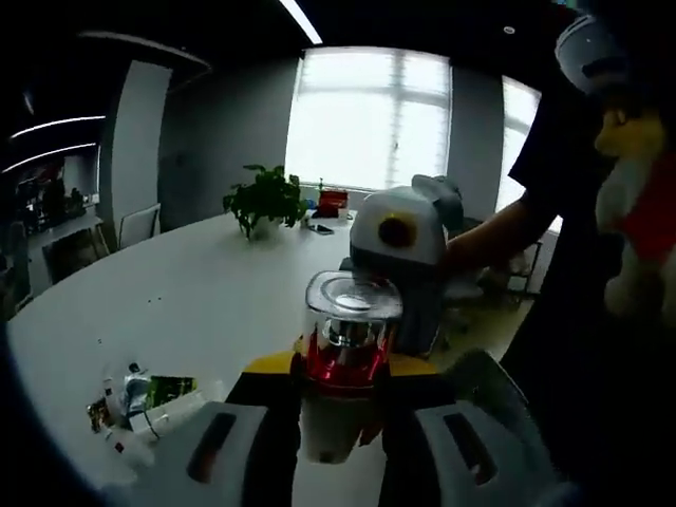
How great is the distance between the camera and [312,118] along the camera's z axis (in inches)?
86.20

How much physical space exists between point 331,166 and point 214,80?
233.0 cm

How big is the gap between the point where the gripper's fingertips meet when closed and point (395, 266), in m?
0.077

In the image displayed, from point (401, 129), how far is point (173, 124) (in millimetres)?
3441

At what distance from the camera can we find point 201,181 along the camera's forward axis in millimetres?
2562

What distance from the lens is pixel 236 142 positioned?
7.706ft

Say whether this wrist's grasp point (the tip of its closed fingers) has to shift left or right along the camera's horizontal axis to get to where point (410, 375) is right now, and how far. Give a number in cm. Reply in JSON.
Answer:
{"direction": "right", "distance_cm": 3.0}

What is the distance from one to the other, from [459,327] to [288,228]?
1553 millimetres

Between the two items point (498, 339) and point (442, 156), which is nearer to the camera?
point (498, 339)

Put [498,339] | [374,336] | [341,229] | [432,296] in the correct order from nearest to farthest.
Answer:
[374,336] → [432,296] → [341,229] → [498,339]

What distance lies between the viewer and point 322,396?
86 mm

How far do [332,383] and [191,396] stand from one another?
30.1 cm

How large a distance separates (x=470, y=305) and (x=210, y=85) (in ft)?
14.436

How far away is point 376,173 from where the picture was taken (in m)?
2.274

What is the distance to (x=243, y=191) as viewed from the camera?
882 mm

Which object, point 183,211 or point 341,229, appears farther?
point 183,211

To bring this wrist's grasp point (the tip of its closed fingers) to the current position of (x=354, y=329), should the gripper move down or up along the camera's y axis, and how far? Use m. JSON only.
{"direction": "up", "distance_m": 0.022}

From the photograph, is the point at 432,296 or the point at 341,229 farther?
the point at 341,229

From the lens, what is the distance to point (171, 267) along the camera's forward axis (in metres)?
0.610

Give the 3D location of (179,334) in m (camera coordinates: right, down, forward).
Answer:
(-0.346, 0.172, 0.354)

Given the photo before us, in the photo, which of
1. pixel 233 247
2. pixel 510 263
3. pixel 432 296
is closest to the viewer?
pixel 432 296

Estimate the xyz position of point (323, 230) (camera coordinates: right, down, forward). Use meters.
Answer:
(-0.103, -0.118, 1.192)

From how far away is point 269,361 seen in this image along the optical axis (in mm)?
93

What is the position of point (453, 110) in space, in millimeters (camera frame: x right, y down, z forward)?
(1193, -1533, 1825)

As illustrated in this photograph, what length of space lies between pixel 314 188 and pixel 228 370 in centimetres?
226.0

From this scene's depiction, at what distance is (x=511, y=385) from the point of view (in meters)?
0.146

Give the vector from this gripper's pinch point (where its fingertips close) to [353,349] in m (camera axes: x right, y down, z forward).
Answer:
(0.007, -0.013, -0.042)
